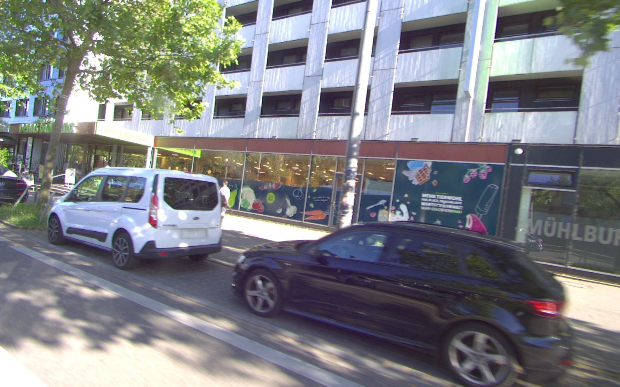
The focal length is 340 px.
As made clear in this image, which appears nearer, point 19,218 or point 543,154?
point 19,218

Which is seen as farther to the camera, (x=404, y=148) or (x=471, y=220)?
(x=404, y=148)

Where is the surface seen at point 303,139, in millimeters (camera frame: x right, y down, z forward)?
(-308, -2779, 18532)

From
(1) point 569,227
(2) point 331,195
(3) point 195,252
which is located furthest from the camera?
(2) point 331,195

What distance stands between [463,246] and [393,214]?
10.1m

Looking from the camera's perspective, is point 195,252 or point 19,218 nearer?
point 195,252

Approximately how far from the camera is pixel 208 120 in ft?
74.4

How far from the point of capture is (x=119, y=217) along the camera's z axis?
244 inches

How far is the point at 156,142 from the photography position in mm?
21988

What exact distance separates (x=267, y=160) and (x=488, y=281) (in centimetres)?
1674

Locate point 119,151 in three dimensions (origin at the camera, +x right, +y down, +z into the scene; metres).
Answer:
(-13.30, -2.78, 24.28)

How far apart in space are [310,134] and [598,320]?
564 inches

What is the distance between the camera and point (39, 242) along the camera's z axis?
7.58 m

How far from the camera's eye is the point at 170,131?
24.7 m

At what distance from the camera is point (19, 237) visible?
8.03 meters

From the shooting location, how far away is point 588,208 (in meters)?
16.2

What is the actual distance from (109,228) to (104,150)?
22888 millimetres

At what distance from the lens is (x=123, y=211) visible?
615 cm

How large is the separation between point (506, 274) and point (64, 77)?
13.9m

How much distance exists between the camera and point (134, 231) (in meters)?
5.94

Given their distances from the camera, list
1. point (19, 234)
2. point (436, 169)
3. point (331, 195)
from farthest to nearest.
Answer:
point (331, 195) → point (436, 169) → point (19, 234)

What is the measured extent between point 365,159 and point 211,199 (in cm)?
876

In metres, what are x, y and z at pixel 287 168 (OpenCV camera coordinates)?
(-1.34, -1.43, 20.78)
